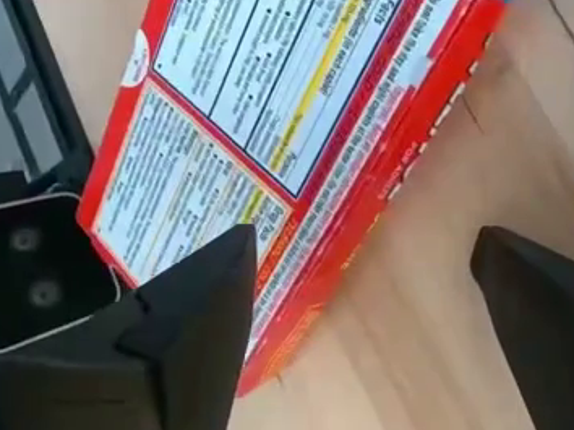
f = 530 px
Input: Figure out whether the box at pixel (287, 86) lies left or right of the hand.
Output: Left
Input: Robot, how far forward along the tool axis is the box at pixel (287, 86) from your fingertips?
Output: 26 millimeters
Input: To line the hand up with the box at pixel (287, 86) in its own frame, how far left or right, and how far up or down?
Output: Left 21 millimeters, then up 30 millimeters
